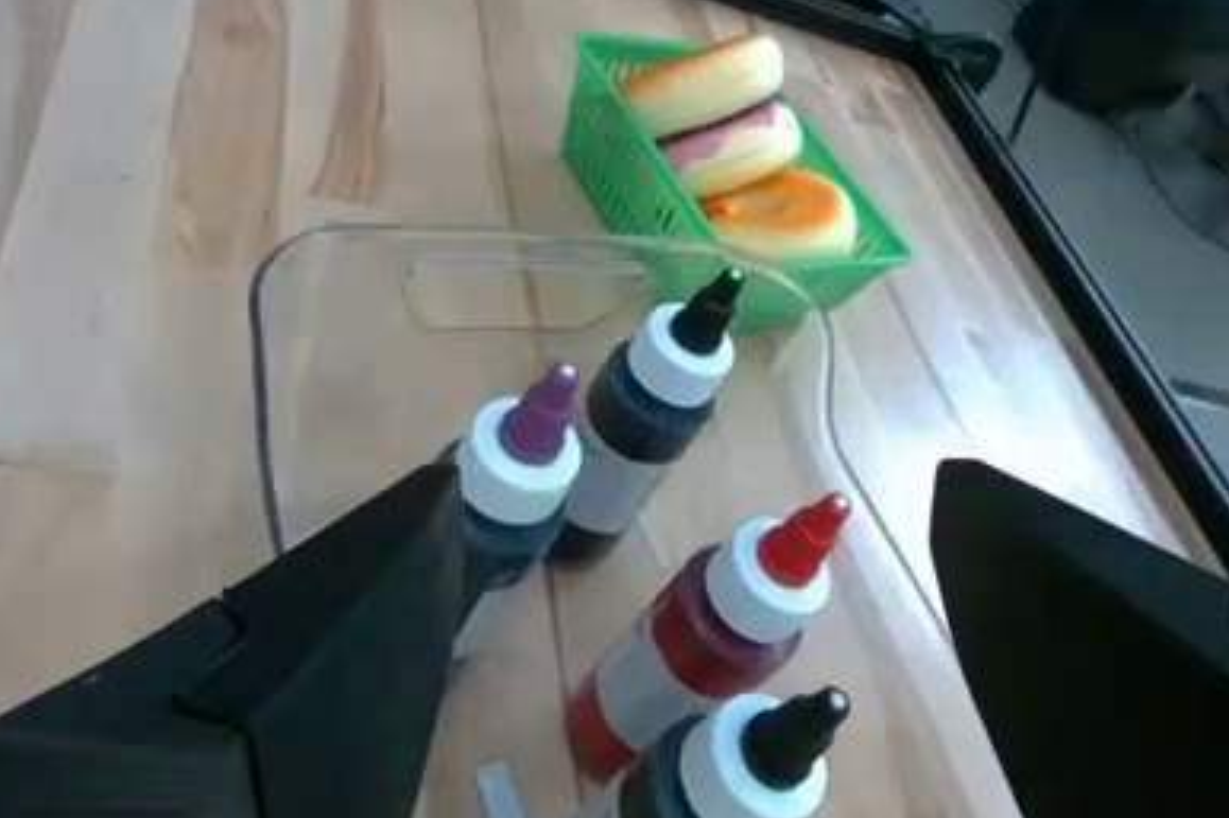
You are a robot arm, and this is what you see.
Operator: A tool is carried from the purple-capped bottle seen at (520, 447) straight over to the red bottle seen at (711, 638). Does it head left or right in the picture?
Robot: Right
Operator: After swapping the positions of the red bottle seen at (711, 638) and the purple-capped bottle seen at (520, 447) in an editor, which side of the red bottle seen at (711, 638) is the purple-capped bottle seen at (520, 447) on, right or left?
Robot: Right
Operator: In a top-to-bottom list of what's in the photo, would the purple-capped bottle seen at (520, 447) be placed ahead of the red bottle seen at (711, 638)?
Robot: Yes
